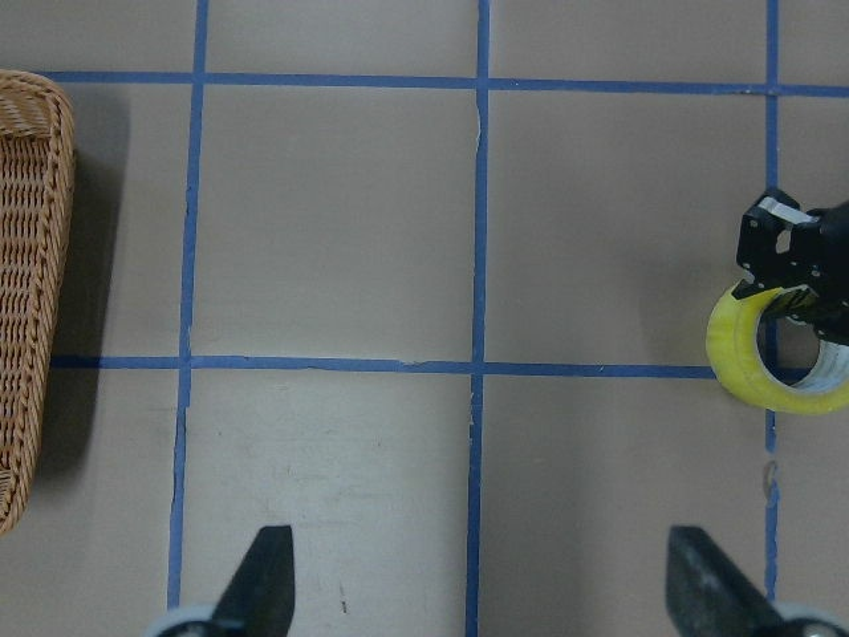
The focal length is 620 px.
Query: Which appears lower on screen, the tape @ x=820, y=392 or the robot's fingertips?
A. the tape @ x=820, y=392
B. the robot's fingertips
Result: B.
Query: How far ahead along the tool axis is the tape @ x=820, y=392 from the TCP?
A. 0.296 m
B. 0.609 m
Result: A.
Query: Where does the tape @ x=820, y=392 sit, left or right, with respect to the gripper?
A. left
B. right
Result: B.
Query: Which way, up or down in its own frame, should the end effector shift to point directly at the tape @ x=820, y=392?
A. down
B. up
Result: A.
